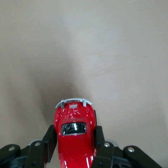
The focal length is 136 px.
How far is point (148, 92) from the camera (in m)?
0.22
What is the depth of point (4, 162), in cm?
9.5
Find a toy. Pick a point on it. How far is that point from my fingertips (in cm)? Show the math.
Where the fingertips would meet: at (76, 133), depth ≈ 16.4 cm
Toy: at (74, 140), depth ≈ 12.7 cm
Ahead = object depth - fingertip depth = 12.7 - 16.4 = -3.7 cm
Right of the fingertips ≈ 0.1 cm
Down from the fingertips ≈ -0.7 cm
Total distance = √(ahead² + right² + down²) = √((-3.7)² + 0.1² + (-0.7)²) = 3.8 cm
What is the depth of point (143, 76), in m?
0.21
